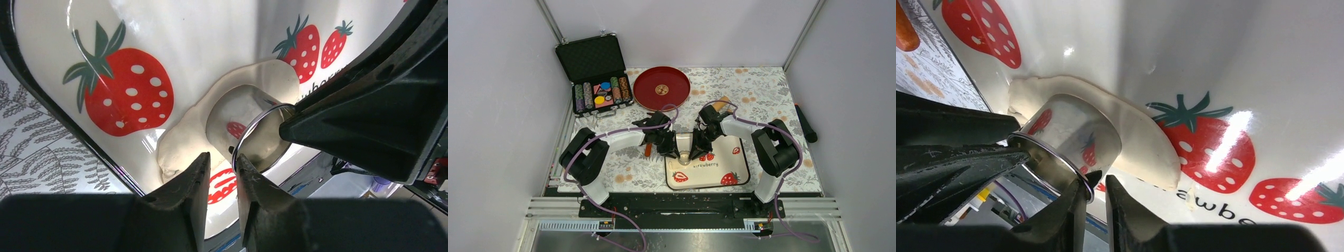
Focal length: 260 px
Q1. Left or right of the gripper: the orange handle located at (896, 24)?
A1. left

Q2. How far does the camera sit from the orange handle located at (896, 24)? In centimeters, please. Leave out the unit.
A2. 18.3

